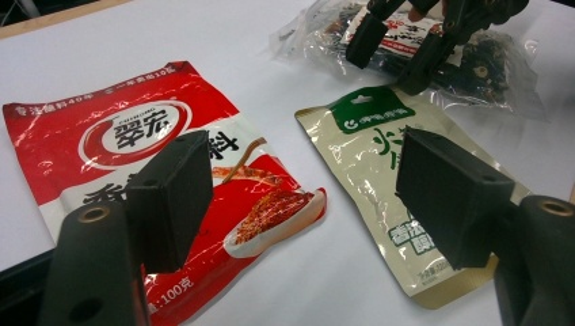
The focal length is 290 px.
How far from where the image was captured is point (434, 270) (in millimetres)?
174

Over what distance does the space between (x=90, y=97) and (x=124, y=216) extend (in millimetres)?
237

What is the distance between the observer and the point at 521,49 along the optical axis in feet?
1.177

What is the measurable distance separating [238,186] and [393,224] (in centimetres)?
10.6

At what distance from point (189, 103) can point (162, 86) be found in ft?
0.143

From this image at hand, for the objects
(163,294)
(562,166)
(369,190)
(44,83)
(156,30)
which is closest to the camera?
(163,294)

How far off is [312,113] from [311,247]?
0.126 metres

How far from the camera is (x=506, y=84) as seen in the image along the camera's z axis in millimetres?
277

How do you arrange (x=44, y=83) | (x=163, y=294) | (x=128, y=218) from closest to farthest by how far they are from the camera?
(x=128, y=218) → (x=163, y=294) → (x=44, y=83)

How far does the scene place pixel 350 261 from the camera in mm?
180

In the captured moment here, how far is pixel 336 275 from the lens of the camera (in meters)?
0.174

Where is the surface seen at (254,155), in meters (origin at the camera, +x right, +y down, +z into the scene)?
(-0.023, -0.005, 0.214)

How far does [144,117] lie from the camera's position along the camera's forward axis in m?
0.240

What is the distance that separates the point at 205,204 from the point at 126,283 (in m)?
0.050

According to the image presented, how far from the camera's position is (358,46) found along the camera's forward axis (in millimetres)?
250

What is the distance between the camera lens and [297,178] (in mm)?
217

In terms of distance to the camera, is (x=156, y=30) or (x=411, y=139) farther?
(x=156, y=30)

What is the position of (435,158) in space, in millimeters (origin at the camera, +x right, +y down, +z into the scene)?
(44, -1, 85)

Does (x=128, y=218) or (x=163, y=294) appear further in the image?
(x=163, y=294)

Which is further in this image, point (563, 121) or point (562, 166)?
point (563, 121)

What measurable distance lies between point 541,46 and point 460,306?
0.382 meters

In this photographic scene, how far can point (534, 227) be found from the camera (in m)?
0.062

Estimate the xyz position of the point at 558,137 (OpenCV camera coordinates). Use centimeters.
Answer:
(24.7, -2.2, 26.5)
